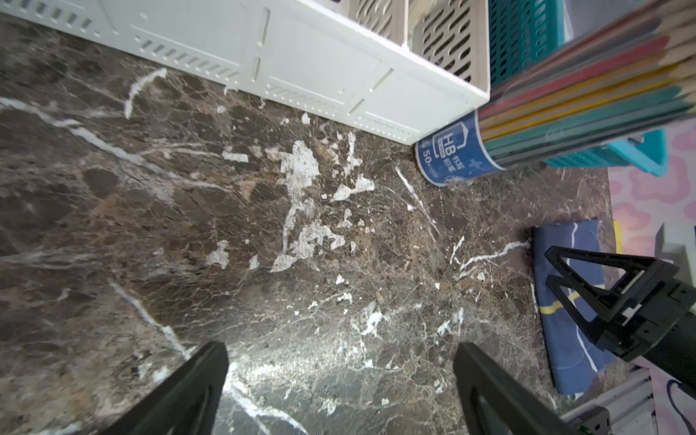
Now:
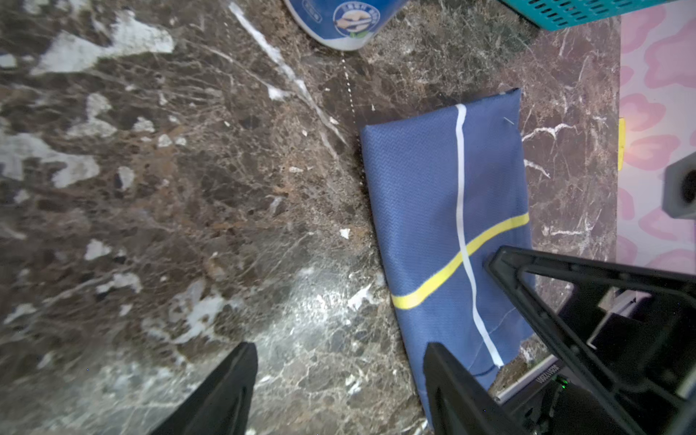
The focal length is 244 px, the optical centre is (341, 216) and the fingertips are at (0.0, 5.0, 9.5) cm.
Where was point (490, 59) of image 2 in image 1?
[516, 185]
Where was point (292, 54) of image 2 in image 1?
[418, 188]
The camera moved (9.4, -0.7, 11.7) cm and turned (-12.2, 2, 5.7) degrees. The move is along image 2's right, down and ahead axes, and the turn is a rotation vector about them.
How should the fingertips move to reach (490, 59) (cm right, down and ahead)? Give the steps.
In image 1: (516, 185)
Lens distortion: small, but non-square pixels can throw off triangulation
Estimated depth ≈ 22.0 cm
Right of the camera ≈ 13.5 cm
Down from the camera ≈ -13.3 cm
From the fingertips = (right, down, depth) - fingertips = (13.5, -13.3, 22.0) - (0.0, 5.0, 9.5) = (13.5, -18.3, 12.5) cm
Would the fingertips close on that exact spot? no
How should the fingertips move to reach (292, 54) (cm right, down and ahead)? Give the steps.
In image 1: (418, 188)
Lens distortion: small
With the camera's turn undone = (418, 188) rotated by (12.2, -2, -5.7) degrees = (407, 126)
Parallax in x = 407 - 292 = 115 px
Pixels from centre = 407 - 341 = 66 px
Depth = (focal length × move right - pixels from centre × move ahead) / parallax = (244 × 9.4 - 66 × 11.7) / 115 = (2293.6 - 772.2) / 115 = 1521.4 / 115 = 13.2 cm
Right of the camera ≈ -2.6 cm
Down from the camera ≈ -8.2 cm
From the fingertips = (right, down, depth) - fingertips = (-2.6, -8.2, 13.2) - (0.0, 5.0, 9.5) = (-2.6, -13.2, 3.7) cm
Would the fingertips close on that exact spot? no
